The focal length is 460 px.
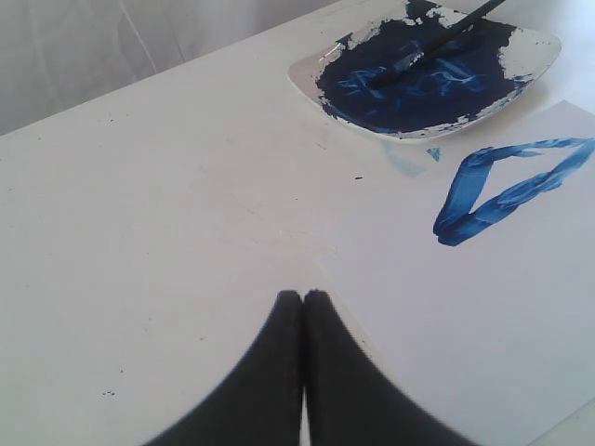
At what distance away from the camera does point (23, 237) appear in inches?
17.68

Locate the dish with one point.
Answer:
[539, 52]

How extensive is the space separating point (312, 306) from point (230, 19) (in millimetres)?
719

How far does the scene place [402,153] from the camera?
44.4 cm

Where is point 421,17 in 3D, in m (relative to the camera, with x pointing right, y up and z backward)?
(0.162, 0.240, -0.598)

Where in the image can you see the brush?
(438, 38)

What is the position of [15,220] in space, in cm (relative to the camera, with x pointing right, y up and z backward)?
(-28.5, -1.9, -46.9)

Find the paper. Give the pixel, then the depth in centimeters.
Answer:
[482, 317], 30.9 centimeters

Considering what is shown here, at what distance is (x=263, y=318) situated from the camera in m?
0.340

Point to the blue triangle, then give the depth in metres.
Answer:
[507, 191], 0.382 metres

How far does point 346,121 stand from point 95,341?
11.74 inches

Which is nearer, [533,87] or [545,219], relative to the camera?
[545,219]

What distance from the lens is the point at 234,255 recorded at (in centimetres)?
38.8

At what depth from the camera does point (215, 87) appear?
1.969 feet

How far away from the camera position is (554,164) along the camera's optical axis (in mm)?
395

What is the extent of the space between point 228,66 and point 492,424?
0.532 m

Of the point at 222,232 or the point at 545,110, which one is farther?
the point at 545,110

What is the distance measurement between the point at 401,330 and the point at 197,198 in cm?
23.4

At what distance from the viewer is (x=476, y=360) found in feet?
0.948

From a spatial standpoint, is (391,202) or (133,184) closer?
(391,202)

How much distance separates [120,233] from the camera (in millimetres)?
430
